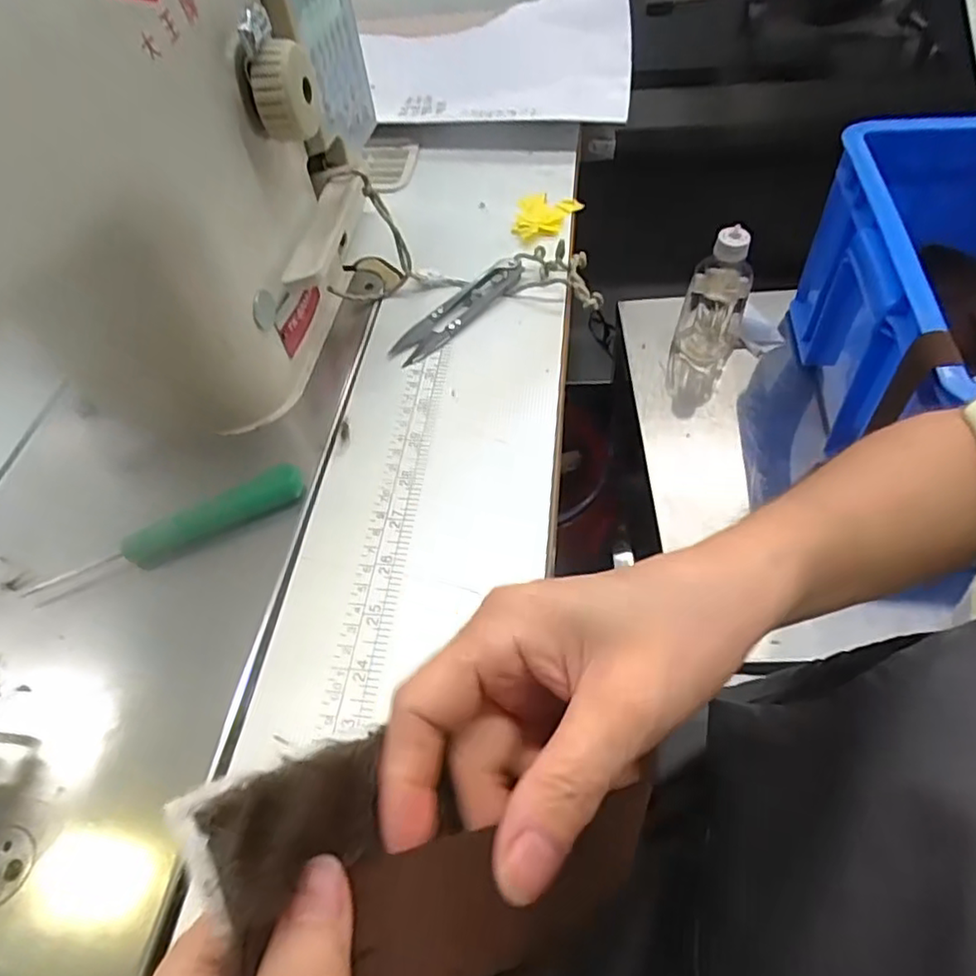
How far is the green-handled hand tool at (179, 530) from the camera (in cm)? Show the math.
Opposite edges: (22, 597), (300, 469)
Physical size across the line of sight ≈ 14.8 cm
Apparent size = √((300 - 22)² + (597 - 469)²) = 306 px
Focal length ≈ 640 px
Distance from the camera = focal length · physical size / apparent size = 640 · 14.8 / 306 = 31.0 cm
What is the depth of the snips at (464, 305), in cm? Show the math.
Opposite edges: (392, 357), (520, 258)
Physical size across the line of sight ≈ 9.9 cm
Apparent size = √((520 - 392)² + (357 - 258)²) = 162 px
Distance from the camera = focal length · physical size / apparent size = 640 · 9.9 / 162 = 39.1 cm
